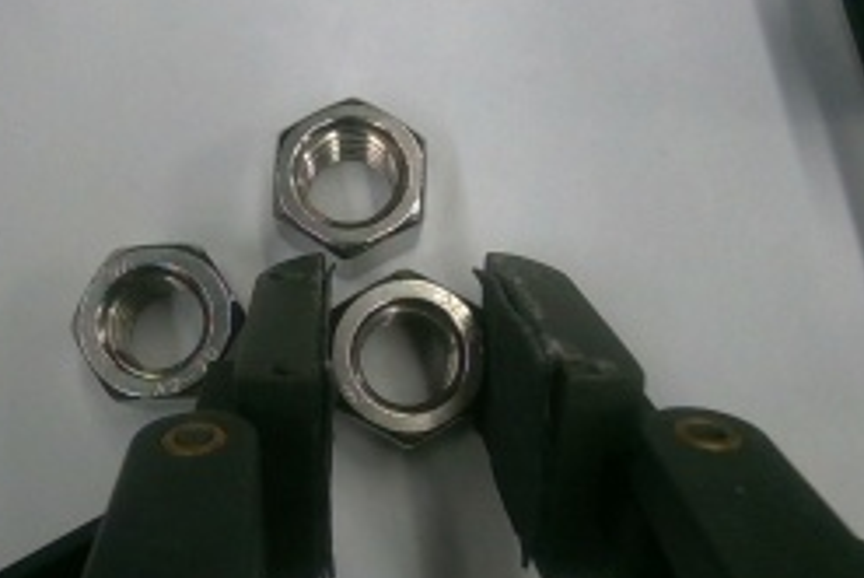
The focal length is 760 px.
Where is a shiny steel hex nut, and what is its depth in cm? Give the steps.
Position in the image: (407, 299)
Edge pixels: (374, 286), (446, 430)
Size in the image = √((446 − 374)² + (430 − 286)²) = 161 px
Real size ≈ 2.0 cm
Depth = focal length × real size / size in the image = 760 × 2.0 / 161 = 9.4 cm
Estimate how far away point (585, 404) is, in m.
0.072
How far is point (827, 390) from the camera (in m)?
0.109
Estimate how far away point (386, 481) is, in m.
0.108
